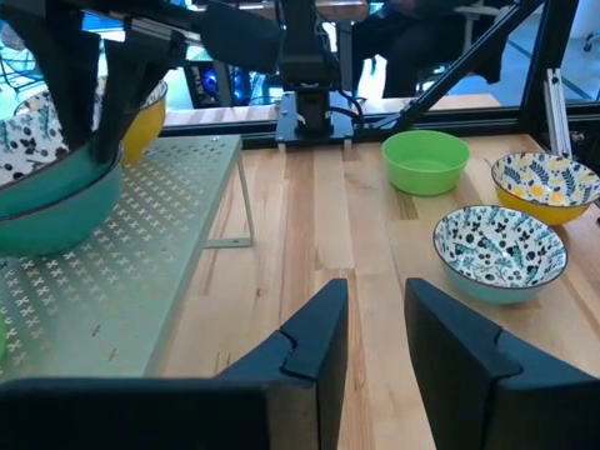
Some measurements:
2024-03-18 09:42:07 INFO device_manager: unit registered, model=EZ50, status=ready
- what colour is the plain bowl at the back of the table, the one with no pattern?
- it's bright green.
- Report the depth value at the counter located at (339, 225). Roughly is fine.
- 51 cm.
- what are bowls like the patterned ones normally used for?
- holding or serving food
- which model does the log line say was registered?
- EZ50
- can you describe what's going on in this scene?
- a robot workspace is set up on a light wooden tabletop, with black gripper fingers in the foreground and another gripper at the upper left holding a bowl. there are several bowls around, some with floral patterns inside, and a perforated metal rack stands on the left. part of a room is visible in the background.
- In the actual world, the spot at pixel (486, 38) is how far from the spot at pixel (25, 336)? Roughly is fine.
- 64 cm.
